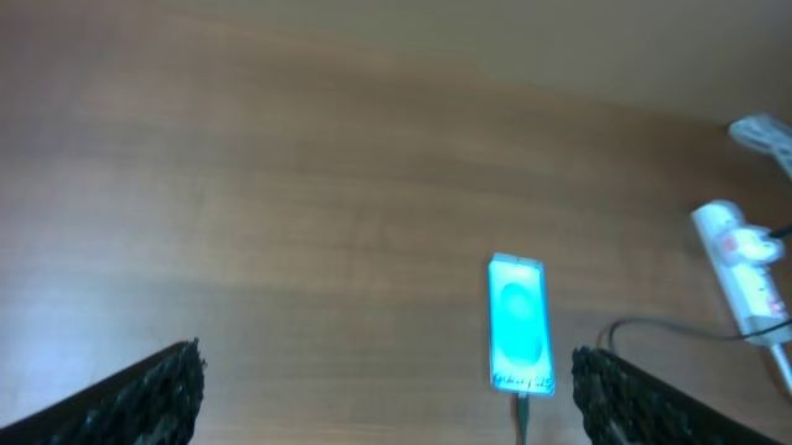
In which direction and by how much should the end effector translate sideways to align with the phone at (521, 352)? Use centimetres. 13.4cm right
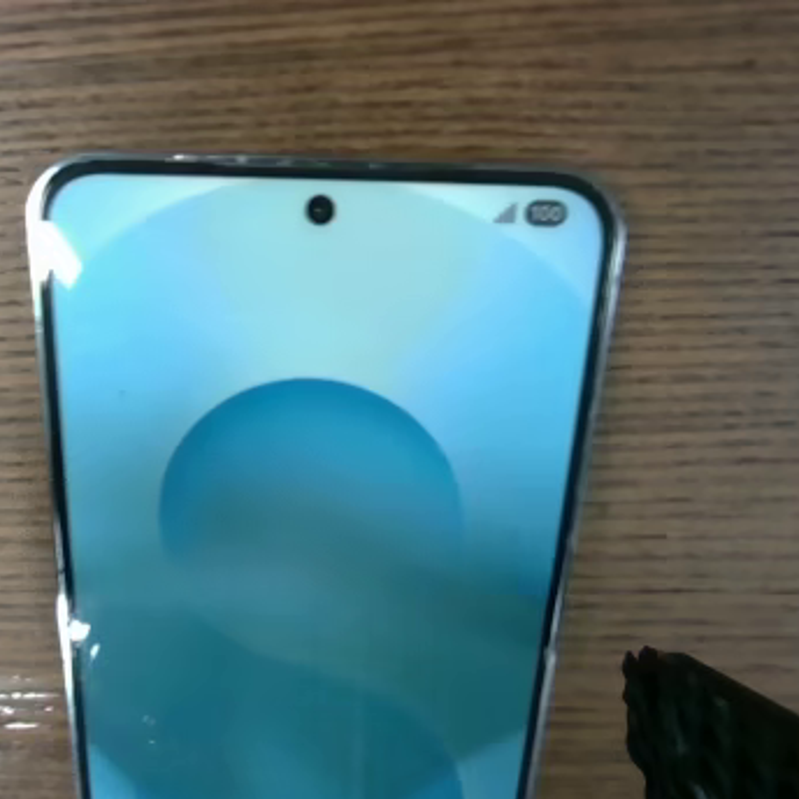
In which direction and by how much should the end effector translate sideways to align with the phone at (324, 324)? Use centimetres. 0.4cm right
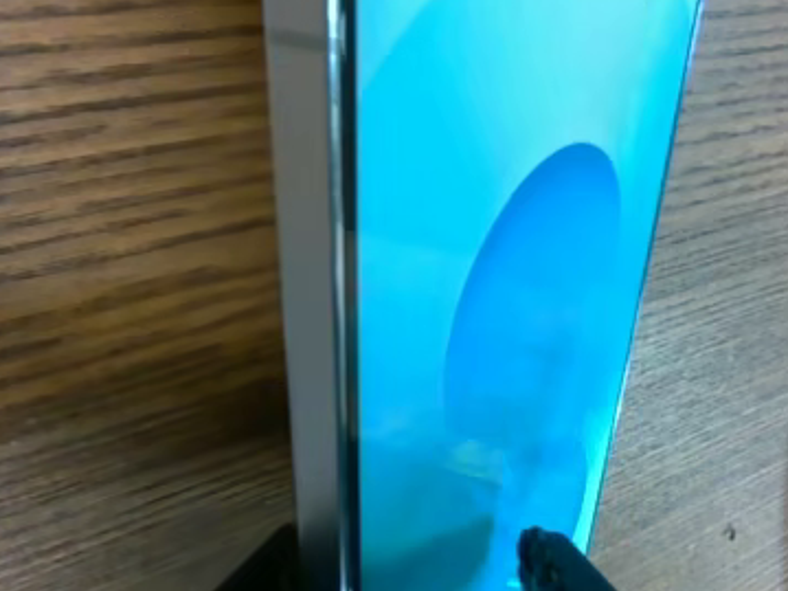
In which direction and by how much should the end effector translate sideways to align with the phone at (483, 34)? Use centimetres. 0.6cm right
